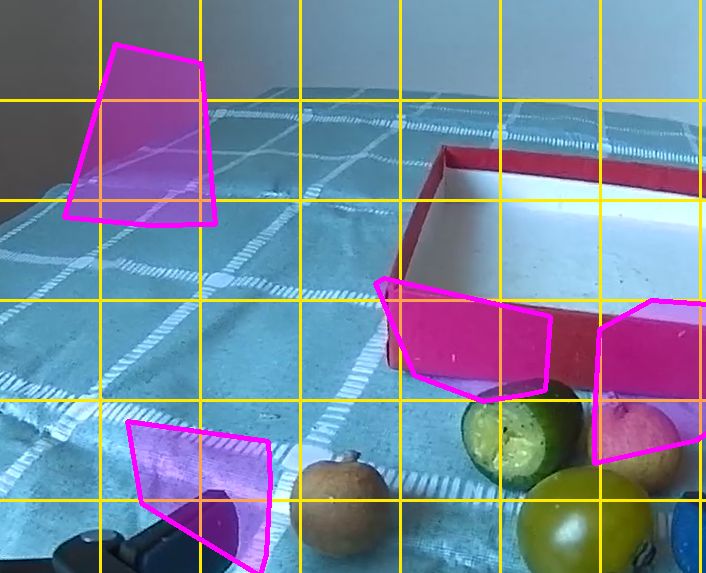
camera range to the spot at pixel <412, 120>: 22.7 in
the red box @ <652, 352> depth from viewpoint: 8.2 in
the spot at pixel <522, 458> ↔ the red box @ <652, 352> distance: 2.6 in
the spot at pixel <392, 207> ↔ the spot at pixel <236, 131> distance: 9.5 in
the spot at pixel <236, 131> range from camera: 22.6 in
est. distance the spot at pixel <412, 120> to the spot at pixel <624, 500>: 18.8 in
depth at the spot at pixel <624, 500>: 5.5 in
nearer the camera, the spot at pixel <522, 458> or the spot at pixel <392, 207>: the spot at pixel <522, 458>
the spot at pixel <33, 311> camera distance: 11.6 in
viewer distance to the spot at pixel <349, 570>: 6.4 in
